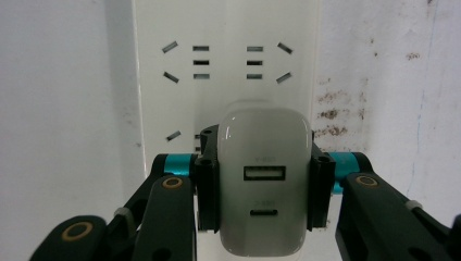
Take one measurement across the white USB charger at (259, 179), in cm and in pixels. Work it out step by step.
True size ≈ 3.0 cm
Edges: (220, 179), (307, 179)
Size in pixels = 307 − 220 = 87 px
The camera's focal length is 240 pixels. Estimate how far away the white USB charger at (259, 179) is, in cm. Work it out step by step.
Distance from the camera = focal length × true size / size in pixels = 240 × 3.0 / 87 = 8.3 cm
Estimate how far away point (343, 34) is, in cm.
13.7
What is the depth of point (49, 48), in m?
0.13
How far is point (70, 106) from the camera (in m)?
0.14
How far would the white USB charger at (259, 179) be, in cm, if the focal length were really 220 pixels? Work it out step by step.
Distance from the camera = focal length × true size / size in pixels = 220 × 3.0 / 87 = 7.6 cm
